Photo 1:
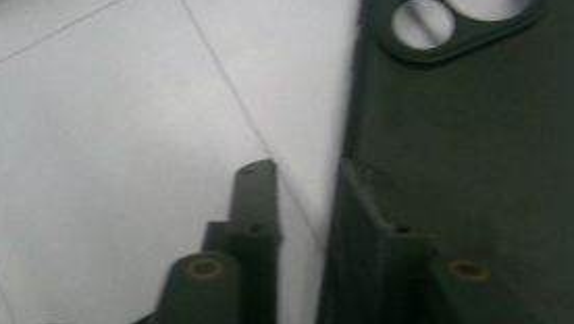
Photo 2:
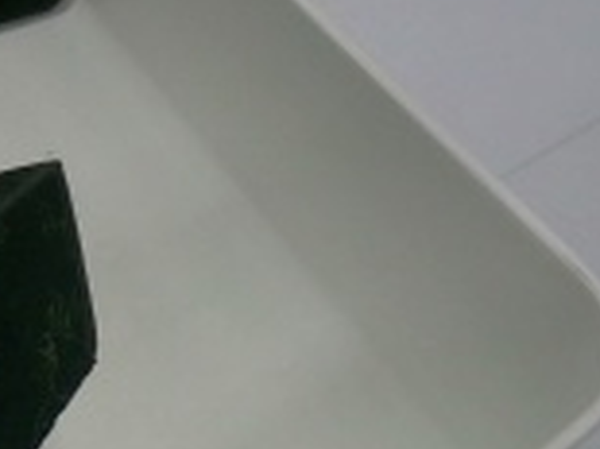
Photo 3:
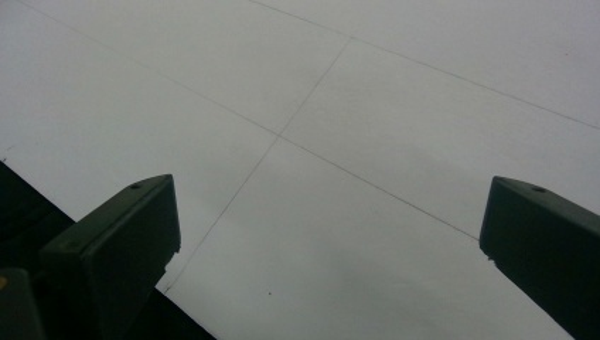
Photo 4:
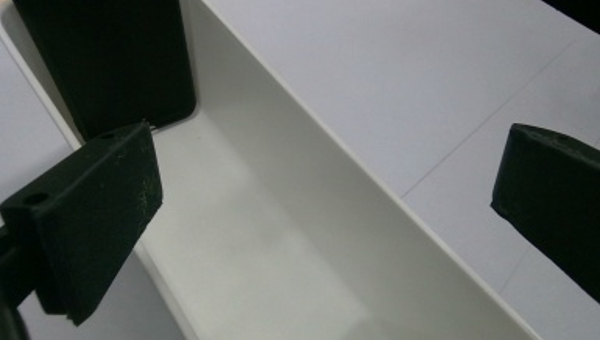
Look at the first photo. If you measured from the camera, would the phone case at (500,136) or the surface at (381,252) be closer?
the surface at (381,252)
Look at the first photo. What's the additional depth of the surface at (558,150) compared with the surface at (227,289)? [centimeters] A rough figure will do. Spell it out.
seven centimetres
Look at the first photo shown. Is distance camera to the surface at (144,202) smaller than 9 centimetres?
nope
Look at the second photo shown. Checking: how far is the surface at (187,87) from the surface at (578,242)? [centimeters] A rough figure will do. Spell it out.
thirteen centimetres
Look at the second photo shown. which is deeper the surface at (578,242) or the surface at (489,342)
the surface at (578,242)
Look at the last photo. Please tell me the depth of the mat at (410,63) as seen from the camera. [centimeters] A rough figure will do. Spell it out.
thirty-six centimetres
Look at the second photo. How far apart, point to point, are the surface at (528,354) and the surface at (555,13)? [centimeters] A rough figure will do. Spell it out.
twenty-two centimetres
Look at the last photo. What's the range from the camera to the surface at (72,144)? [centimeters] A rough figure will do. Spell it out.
eleven centimetres
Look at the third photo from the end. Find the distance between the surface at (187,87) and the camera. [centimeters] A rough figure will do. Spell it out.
twenty-seven centimetres
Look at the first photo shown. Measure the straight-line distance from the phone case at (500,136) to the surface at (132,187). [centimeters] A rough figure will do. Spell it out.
eleven centimetres
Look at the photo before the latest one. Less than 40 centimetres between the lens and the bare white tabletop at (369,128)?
yep
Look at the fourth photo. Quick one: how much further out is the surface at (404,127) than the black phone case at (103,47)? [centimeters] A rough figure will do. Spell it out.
eleven centimetres
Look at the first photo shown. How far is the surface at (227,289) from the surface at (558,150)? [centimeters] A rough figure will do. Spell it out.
twelve centimetres
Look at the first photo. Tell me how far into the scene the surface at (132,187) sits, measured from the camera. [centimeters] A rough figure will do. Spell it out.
fourteen centimetres
